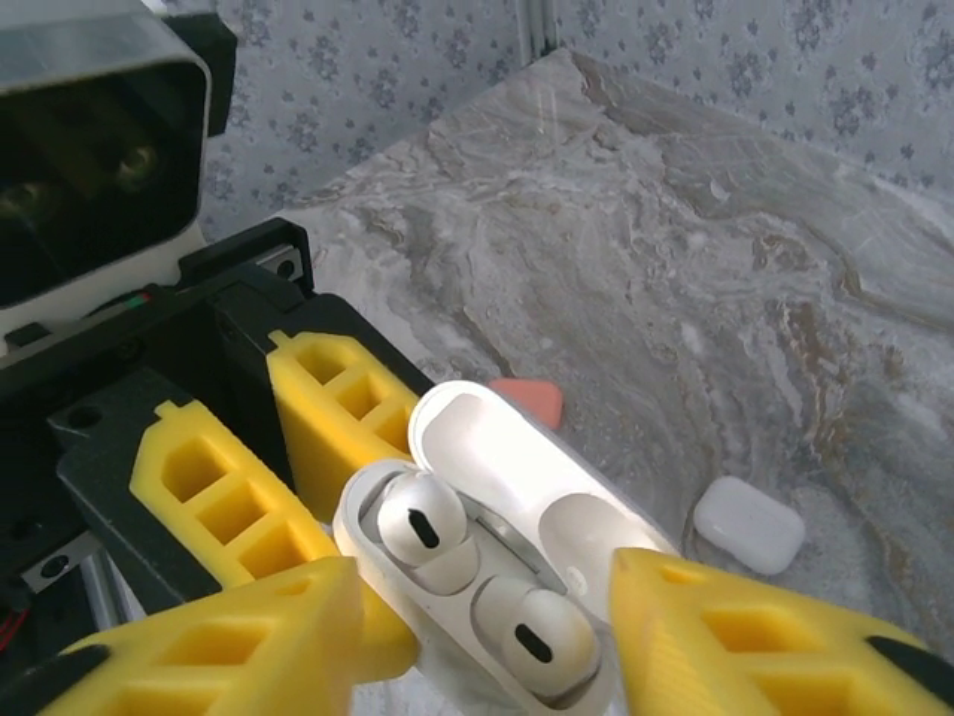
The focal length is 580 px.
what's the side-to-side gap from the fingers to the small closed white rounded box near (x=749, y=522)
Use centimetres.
right: 16.2 cm
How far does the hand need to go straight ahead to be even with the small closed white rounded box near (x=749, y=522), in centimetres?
20.3 cm
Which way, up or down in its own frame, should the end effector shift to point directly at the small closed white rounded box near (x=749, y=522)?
down
